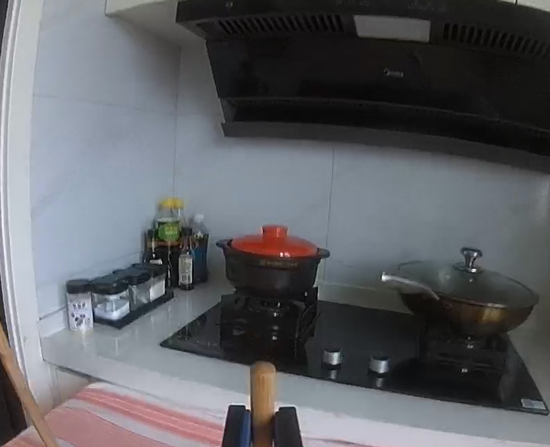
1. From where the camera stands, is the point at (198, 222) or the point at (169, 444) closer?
point at (169, 444)
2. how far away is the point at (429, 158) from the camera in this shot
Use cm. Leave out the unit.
107
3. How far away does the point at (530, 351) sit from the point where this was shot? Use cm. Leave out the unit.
86
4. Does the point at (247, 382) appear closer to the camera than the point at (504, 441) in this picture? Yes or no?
No
